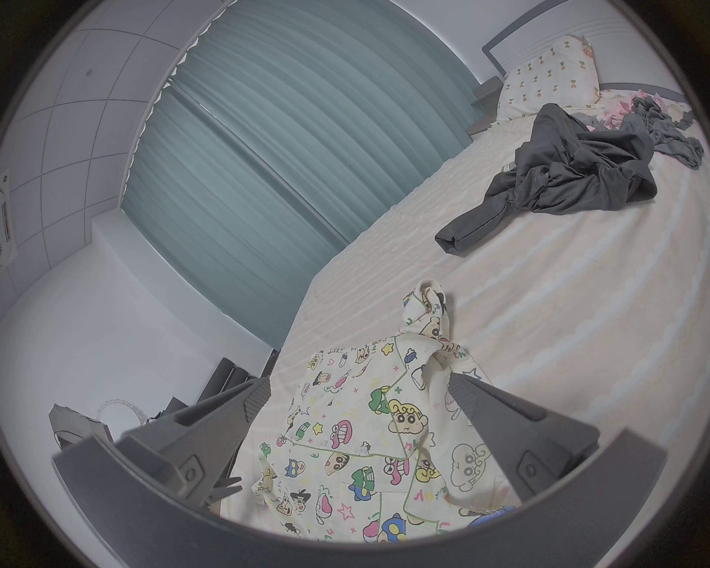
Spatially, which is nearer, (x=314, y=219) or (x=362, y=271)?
(x=362, y=271)

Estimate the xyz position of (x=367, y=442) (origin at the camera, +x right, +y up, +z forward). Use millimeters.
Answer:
(19, -231, 230)

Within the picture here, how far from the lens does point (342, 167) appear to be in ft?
4.084

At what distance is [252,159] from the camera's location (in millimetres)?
1208

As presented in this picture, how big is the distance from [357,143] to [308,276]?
1167 millimetres

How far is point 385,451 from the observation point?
202 millimetres

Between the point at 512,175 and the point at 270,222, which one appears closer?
the point at 512,175

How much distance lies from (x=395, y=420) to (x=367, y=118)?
61.53 inches

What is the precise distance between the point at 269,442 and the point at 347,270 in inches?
29.03

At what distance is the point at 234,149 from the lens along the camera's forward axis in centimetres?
115.7

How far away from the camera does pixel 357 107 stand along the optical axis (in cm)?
102.2

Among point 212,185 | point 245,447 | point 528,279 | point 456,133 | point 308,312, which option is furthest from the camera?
point 212,185

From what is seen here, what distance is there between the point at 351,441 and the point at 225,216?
1.863 m

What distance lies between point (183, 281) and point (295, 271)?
145.1 cm

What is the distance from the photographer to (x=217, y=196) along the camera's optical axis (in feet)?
4.433

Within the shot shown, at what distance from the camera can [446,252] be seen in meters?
0.412

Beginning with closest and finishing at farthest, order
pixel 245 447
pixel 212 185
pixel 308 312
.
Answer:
pixel 245 447 → pixel 308 312 → pixel 212 185

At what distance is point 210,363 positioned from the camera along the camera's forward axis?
181.6 centimetres

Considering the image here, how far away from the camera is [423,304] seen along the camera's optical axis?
275mm

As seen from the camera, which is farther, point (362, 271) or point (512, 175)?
point (362, 271)

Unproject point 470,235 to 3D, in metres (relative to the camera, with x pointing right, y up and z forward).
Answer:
(0.217, 0.091, 0.319)

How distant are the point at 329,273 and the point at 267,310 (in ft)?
3.874

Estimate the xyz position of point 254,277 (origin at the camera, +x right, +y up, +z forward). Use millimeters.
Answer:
(-987, 67, 1770)
